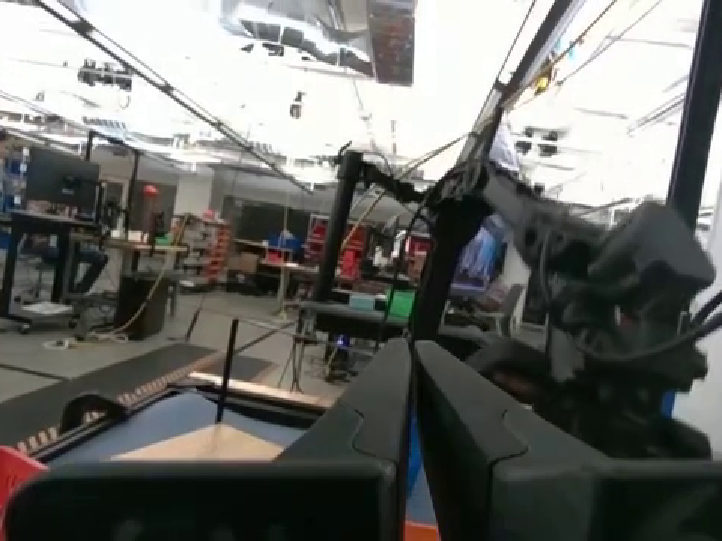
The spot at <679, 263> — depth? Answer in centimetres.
33.7 centimetres
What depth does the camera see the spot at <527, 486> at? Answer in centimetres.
5.0 centimetres
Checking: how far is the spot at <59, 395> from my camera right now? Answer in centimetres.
259.0 centimetres
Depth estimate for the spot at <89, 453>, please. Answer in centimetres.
60.3 centimetres
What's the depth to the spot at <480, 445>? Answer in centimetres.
6.2 centimetres
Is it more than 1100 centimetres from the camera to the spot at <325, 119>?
No
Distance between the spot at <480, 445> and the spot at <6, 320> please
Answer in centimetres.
450.7 centimetres
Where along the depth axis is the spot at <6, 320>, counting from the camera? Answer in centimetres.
366.4 centimetres
